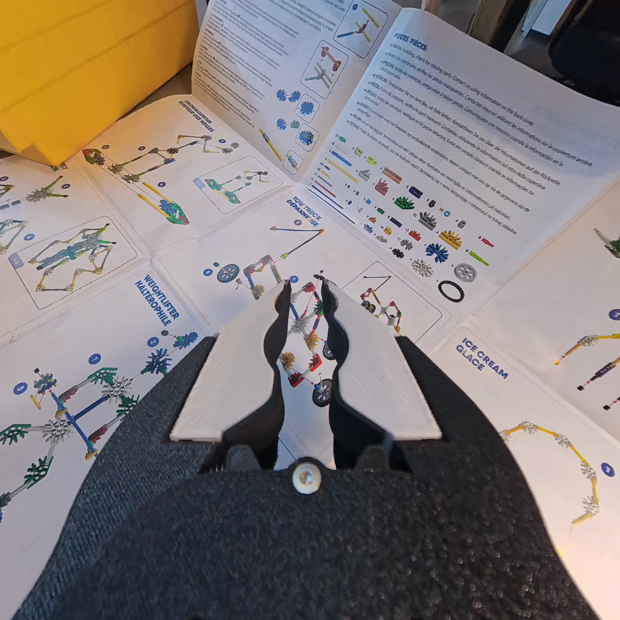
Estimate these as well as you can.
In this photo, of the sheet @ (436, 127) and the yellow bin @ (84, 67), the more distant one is the yellow bin.
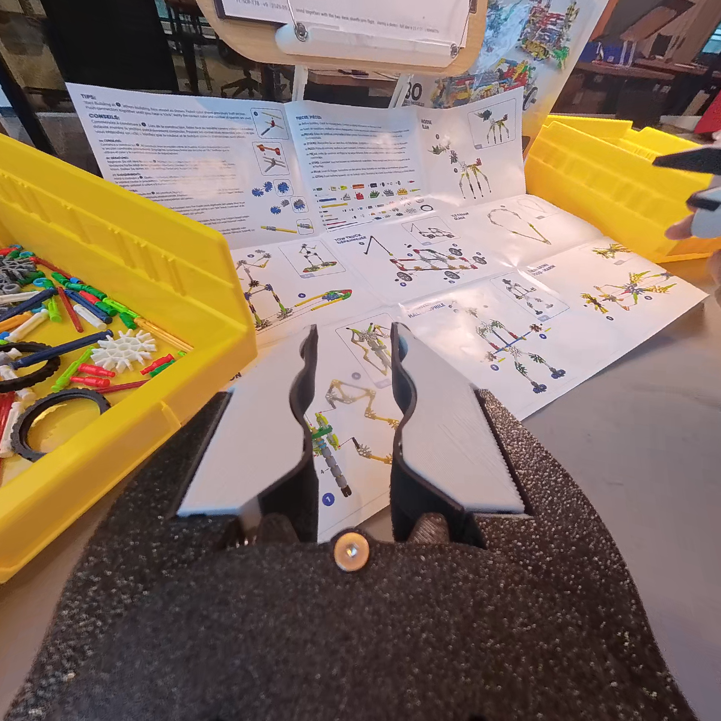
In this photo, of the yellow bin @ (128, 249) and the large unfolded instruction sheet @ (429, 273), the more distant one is the large unfolded instruction sheet.
